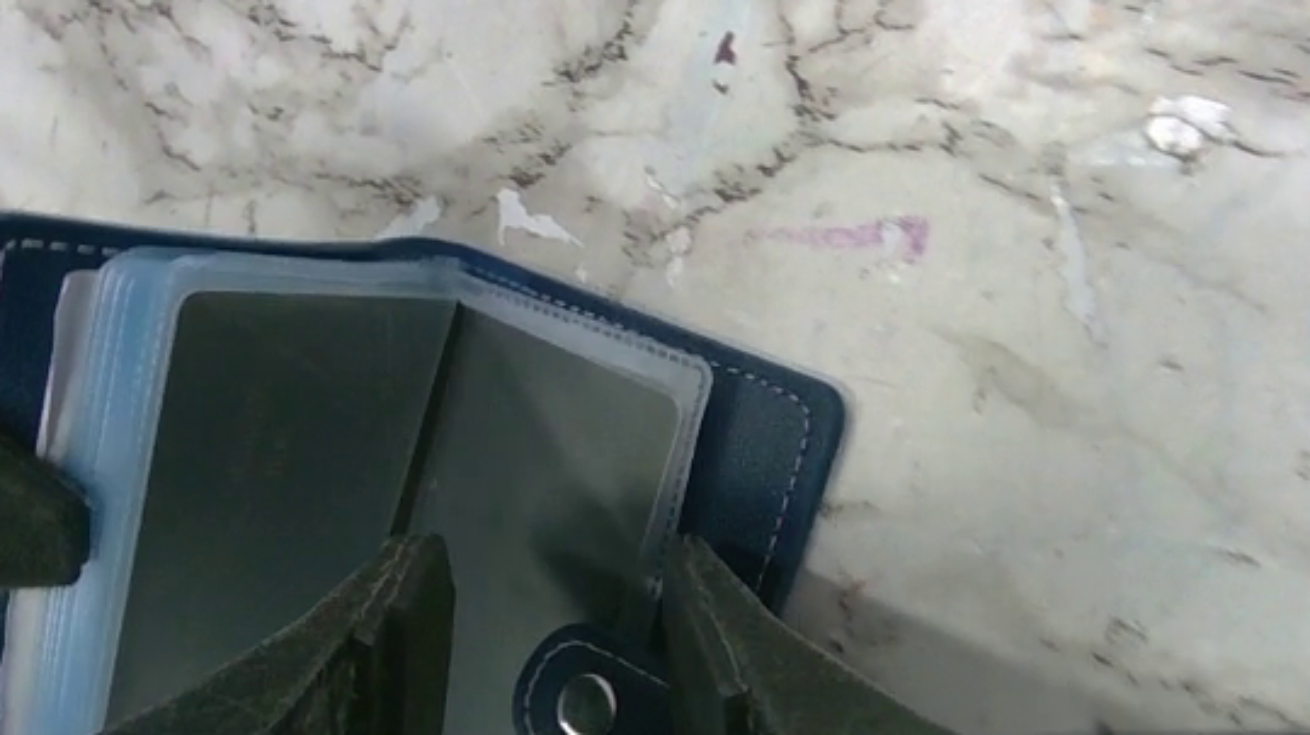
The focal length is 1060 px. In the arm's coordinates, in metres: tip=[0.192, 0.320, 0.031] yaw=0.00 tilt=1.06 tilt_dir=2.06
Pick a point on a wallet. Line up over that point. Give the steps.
Wallet: pixel (294, 401)
Where the gripper would land: (624, 549)
Error right in the image ≈ -0.029 m
Error up in the image ≈ 0.023 m
Image right, in the arm's axes = (cos(yaw), sin(yaw)) = (cos(0.00), sin(0.00)) = (1.000, 0.000)
Image up, in the arm's axes = (-sin(yaw), cos(yaw)) = (0.000, 1.000)
Move = error right × image right + error up × image up = -0.029 × (1.000, 0.000) + 0.023 × (0.000, 1.000) = (-0.029, 0.023) m
Goal = tip + move = (0.192, 0.320) + (-0.029, 0.023) = (0.163, 0.343) m
Distance to move = √((-0.029)² + 0.023²) = 0.037 m
Lined up before moving (within 0.02 m)? 0.037 ≥ 0.02, so no
